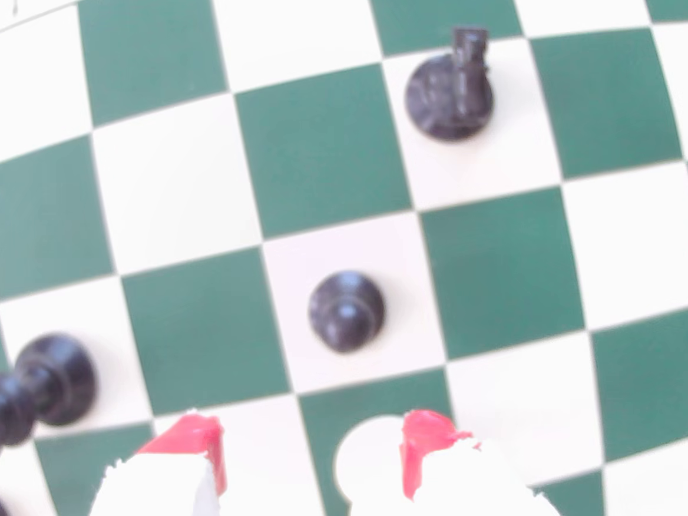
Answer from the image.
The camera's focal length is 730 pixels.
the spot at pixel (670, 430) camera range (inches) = 6.9
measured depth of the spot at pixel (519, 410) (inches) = 6.9
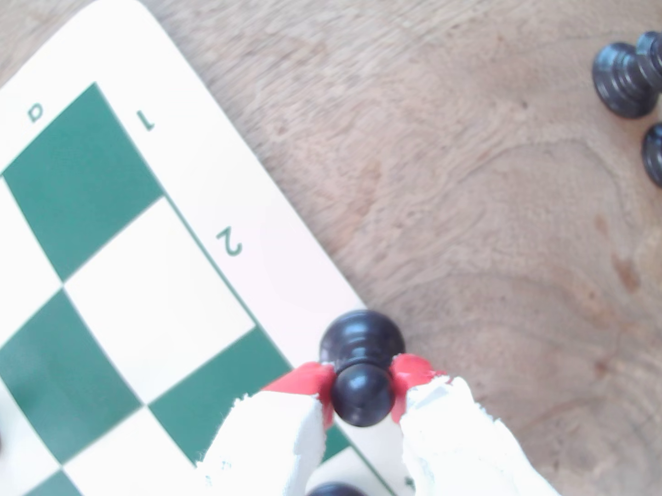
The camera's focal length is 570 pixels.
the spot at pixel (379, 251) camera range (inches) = 5.1
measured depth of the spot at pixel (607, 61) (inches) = 4.8
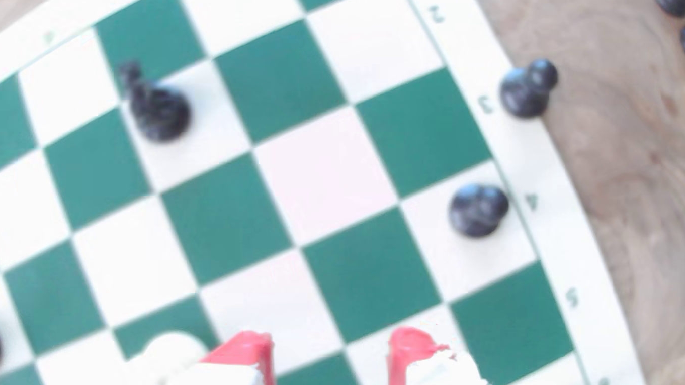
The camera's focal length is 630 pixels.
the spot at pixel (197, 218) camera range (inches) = 8.2
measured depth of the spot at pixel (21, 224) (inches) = 8.2
